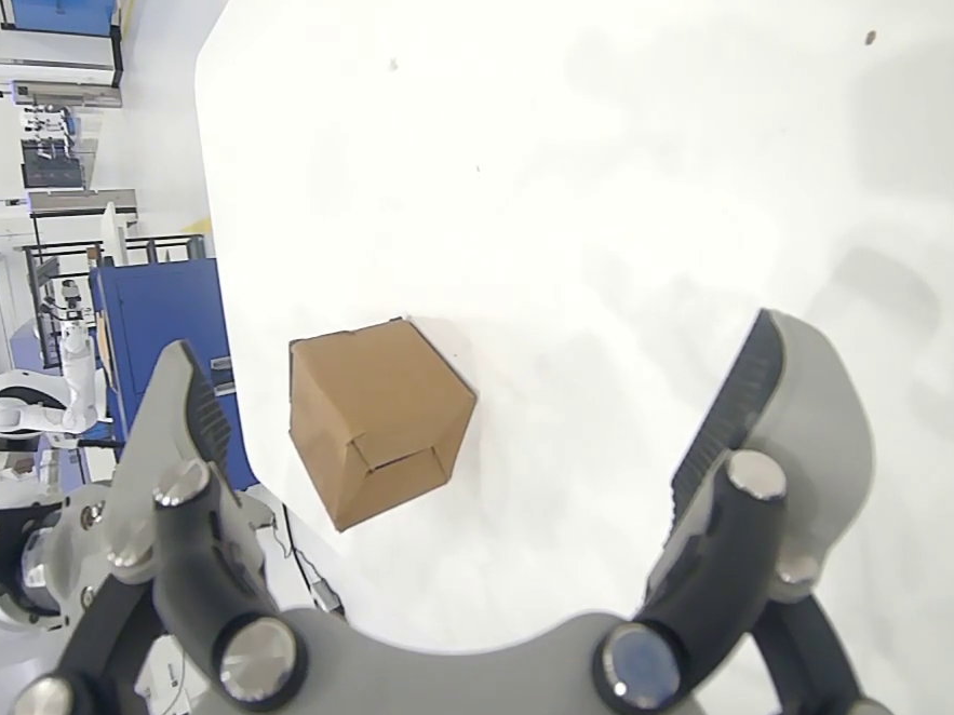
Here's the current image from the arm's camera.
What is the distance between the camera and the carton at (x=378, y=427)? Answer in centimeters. The camera is separated from the carton at (x=378, y=427) by 27.0 centimeters.
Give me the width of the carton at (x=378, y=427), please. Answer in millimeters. The width of the carton at (x=378, y=427) is 108 millimeters.
